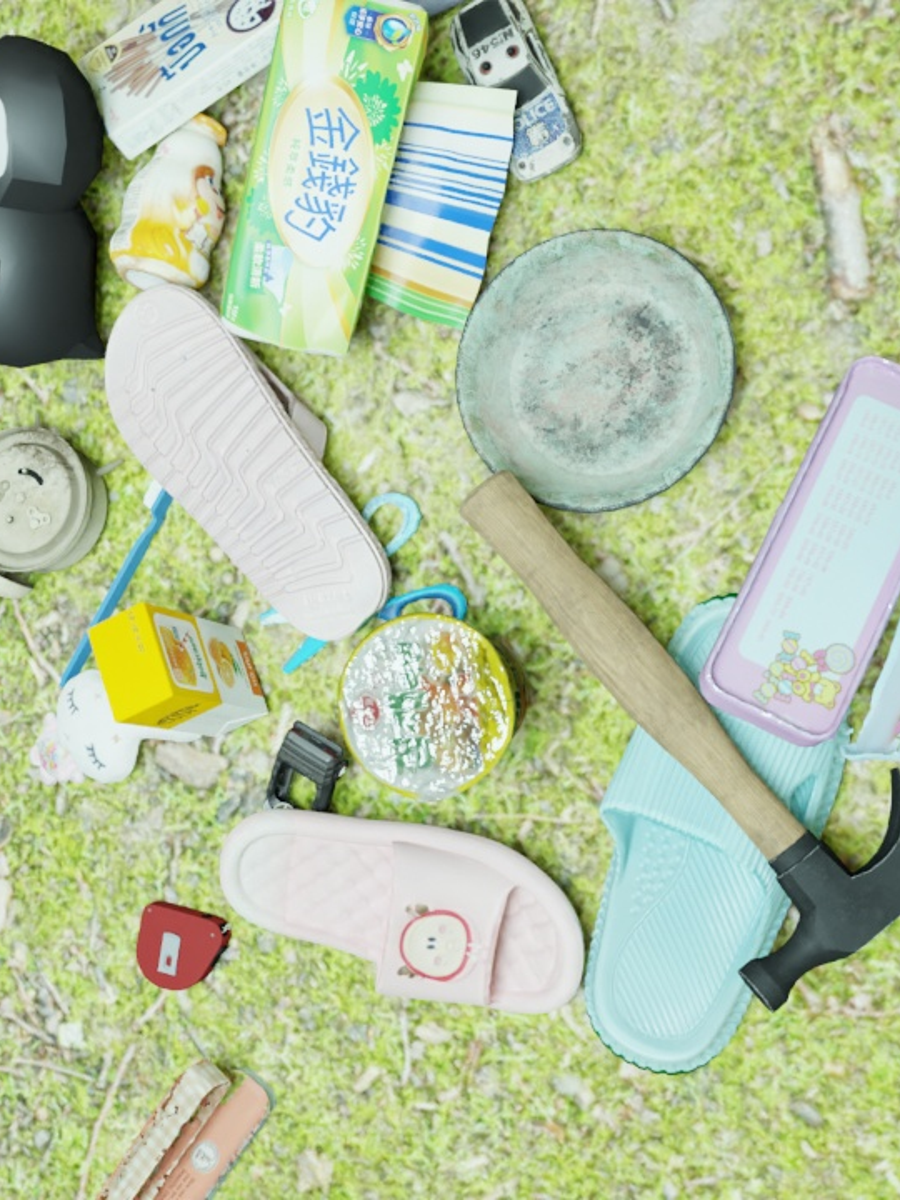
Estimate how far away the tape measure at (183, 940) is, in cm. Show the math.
Edge pixels: (136, 939), (229, 939)
Physical size parallel to the image plane ≈ 5.9 cm
Size in pixels = 229 − 136 = 93 px
Focal length ≈ 1530 px
Depth = focal length × physical size / size in pixels = 1530 × 5.9 / 93 = 97.1 cm
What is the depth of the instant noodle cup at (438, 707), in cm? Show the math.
Edge pixels: (427, 613), (427, 801)
Physical size parallel to the image plane ≈ 10.6 cm
Size in pixels = 801 − 613 = 188 px
Depth = focal length × physical size / size in pixels = 1530 × 10.6 / 188 = 86.3 cm
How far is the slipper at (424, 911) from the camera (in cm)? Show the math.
Edge pixels: (222, 886), (582, 934)
Physical size parallel to the image plane ≈ 21.0 cm
Size in pixels = √((582 − 222)² + (934 − 886)²) = 363 px
Depth = focal length × physical size / size in pixels = 1530 × 21.0 / 363 = 88.5 cm
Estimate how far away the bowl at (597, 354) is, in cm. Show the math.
Edge pixels: (595, 229), (595, 512)
Physical size parallel to the image plane ≈ 16.0 cm
Size in pixels = 512 − 229 = 283 px
Depth = focal length × physical size / size in pixels = 1530 × 16.0 / 283 = 86.5 cm
